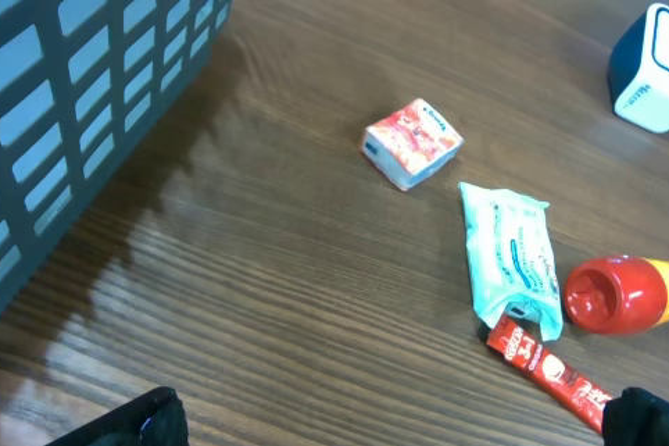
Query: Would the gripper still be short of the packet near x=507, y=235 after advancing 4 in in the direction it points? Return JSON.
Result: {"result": true}
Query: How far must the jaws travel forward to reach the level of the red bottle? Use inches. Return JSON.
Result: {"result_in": 8.0}
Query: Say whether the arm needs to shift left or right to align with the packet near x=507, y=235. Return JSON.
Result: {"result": "right"}
